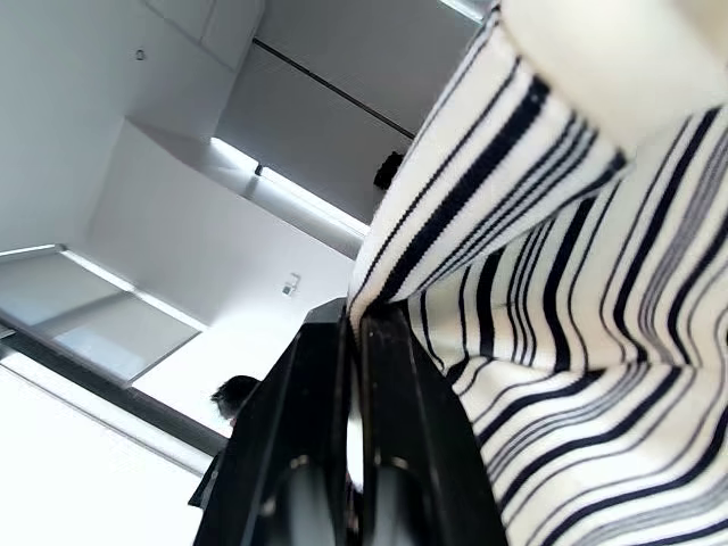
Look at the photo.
Query: For the spot at pixel (x=561, y=122) and the spot at pixel (x=498, y=377), whose distance to the camera is larger?
Result: the spot at pixel (x=498, y=377)
Query: What is the distance between the camera and the spot at pixel (x=587, y=139)?
Result: 2.9 inches
Query: distance camera the spot at pixel (x=515, y=141)
Result: 2.6 inches
Query: Give me the depth of the spot at pixel (x=357, y=314).
Result: 3.0 inches
Query: does the camera sit more than 6 inches from the spot at pixel (x=510, y=126)
Result: no
Query: what's the real distance the spot at pixel (x=510, y=126) to the spot at pixel (x=531, y=385)
Result: 2.8 inches
